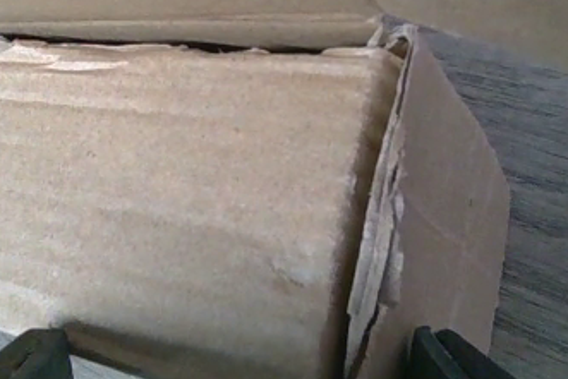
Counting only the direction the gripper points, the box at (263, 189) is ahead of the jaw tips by 7 millimetres.
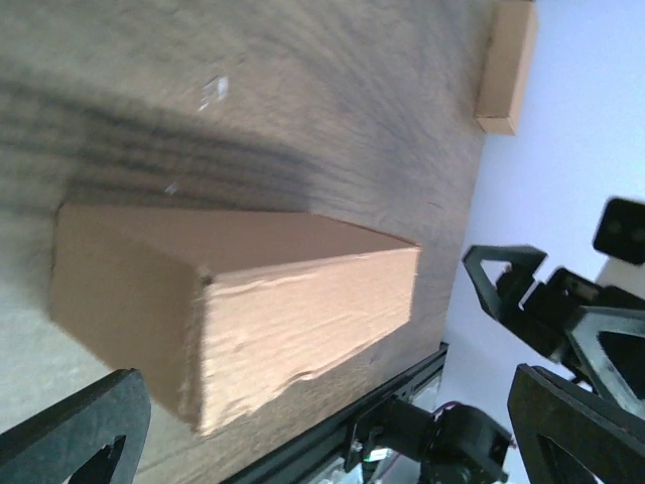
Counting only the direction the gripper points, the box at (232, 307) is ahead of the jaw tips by 31 millimetres.
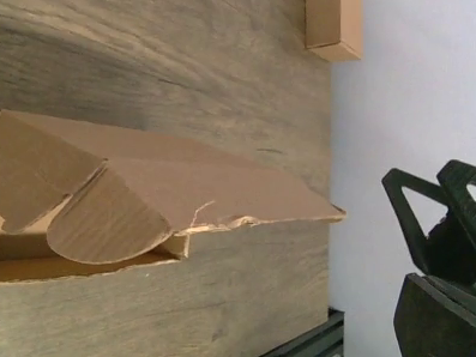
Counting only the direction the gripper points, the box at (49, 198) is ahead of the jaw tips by 98 millimetres.
